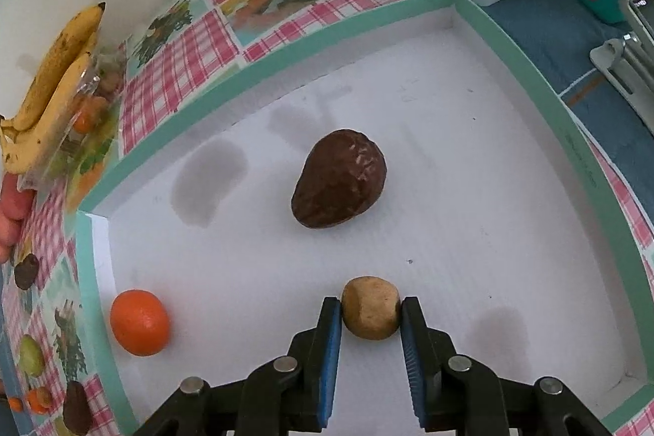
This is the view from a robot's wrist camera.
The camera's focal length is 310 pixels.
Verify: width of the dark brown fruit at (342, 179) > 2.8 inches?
no
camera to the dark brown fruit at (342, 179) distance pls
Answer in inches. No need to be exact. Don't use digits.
five inches
